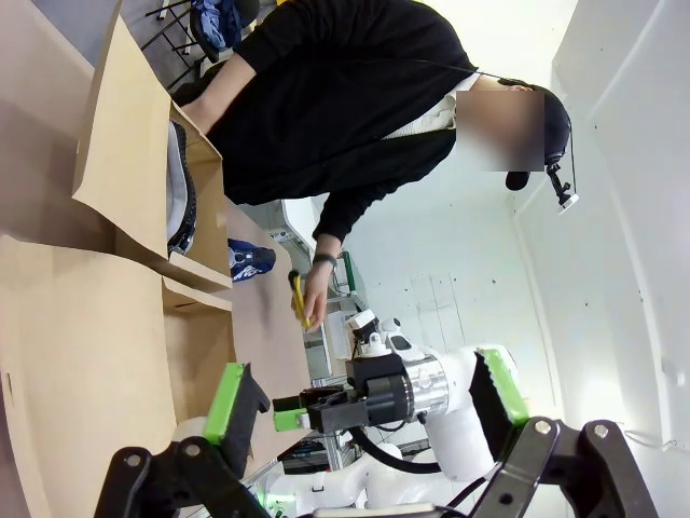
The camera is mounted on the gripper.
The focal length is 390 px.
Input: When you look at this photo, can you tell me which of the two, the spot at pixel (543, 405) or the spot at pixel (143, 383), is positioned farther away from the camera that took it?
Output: the spot at pixel (543, 405)
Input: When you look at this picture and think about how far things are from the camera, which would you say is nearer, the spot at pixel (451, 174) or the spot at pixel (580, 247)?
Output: the spot at pixel (580, 247)
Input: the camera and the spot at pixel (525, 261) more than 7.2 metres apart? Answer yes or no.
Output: no
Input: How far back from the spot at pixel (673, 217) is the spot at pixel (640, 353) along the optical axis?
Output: approx. 0.36 metres
